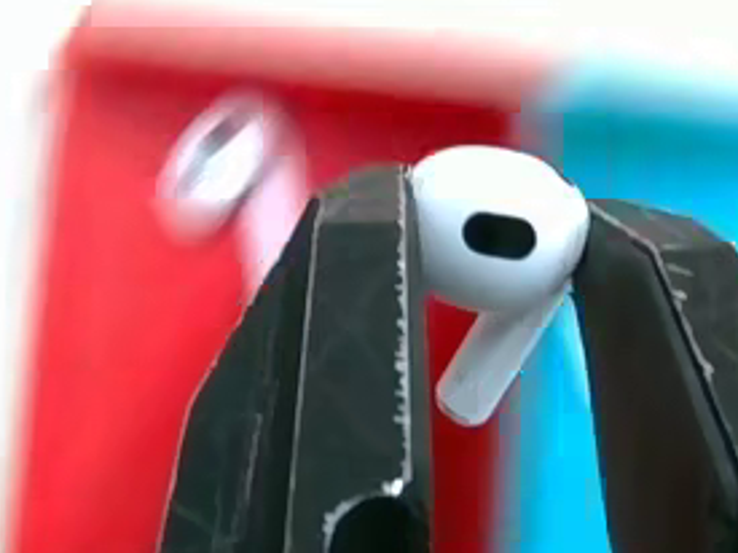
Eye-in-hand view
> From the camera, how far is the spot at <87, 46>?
It's about 0.173 m away.
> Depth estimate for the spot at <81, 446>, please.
Somewhere near 0.178 m.
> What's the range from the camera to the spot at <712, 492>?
The camera is 0.064 m from the spot at <712, 492>.
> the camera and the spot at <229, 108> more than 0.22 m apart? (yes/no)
No.
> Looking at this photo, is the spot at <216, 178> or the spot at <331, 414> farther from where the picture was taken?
The more distant is the spot at <216, 178>.
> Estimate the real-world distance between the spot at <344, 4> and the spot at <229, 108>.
Close to 0.027 m.
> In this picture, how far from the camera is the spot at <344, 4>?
It's 0.180 m away.
